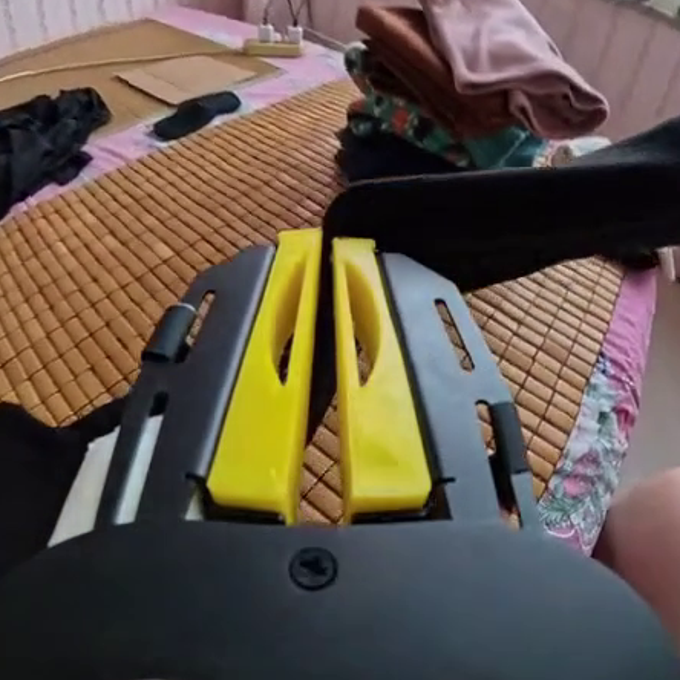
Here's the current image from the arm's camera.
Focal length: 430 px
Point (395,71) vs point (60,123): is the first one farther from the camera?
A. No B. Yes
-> A
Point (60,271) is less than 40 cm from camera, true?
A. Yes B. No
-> B
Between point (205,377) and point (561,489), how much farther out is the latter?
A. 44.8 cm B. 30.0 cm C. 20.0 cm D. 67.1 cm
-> A
